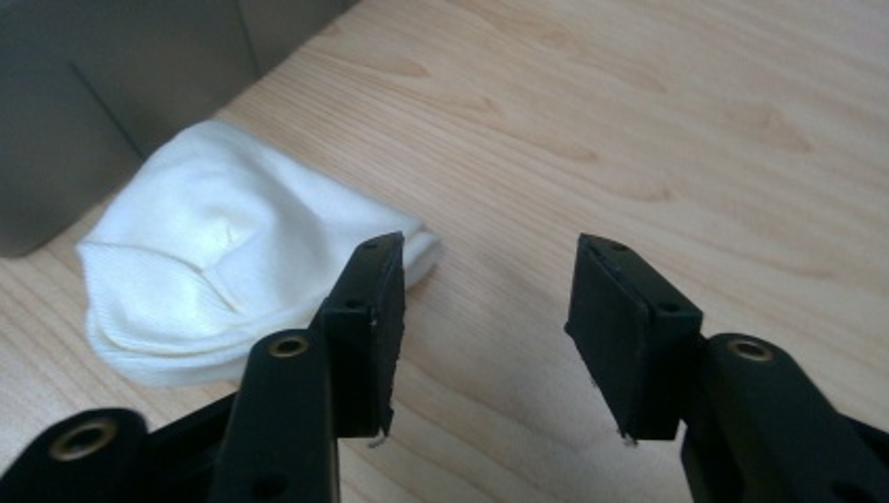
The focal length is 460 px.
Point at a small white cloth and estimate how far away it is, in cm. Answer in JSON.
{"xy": [217, 248], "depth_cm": 12.7}
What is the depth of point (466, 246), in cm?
16.8
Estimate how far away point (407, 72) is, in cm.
20.8
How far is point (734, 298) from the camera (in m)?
0.167
